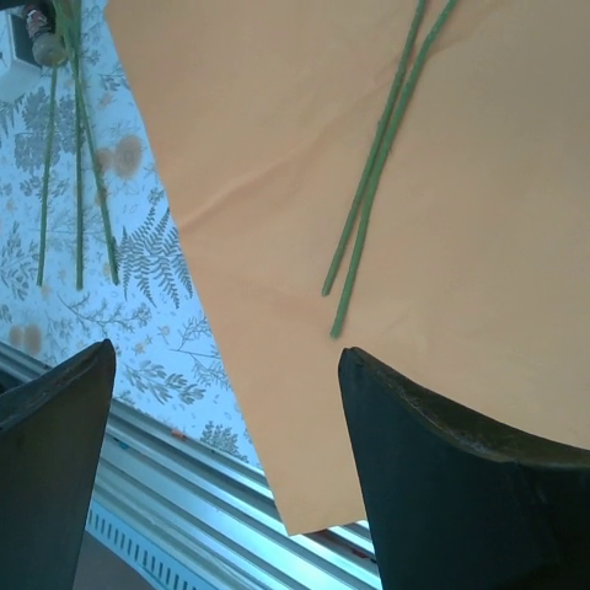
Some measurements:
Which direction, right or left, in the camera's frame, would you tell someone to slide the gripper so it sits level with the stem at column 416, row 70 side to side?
right

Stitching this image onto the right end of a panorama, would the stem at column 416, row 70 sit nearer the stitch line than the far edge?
no

